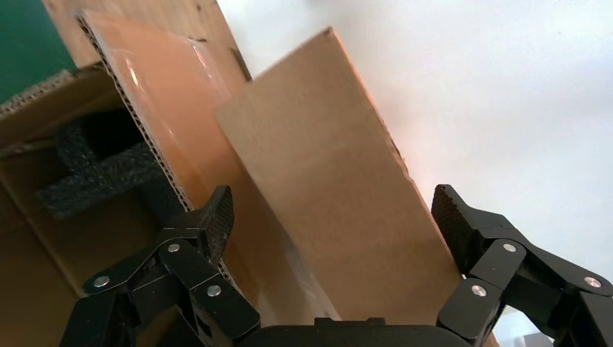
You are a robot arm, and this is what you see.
Measured from the camera, pixel (334, 19) is 31.5 cm away.
The distance between the camera and pixel (79, 225) comes out to 41.8 cm.
The distance between the camera and pixel (551, 190) comes out to 35.1 cm.
As far as I can tell, pixel (554, 132) is 33.1 cm from the camera.
Pixel (260, 16) appears at a camera distance of 32.0 cm.
Measured from the camera, pixel (505, 150) is 34.1 cm away.
Along the camera's viewing axis, pixel (371, 20) is 31.2 cm out.
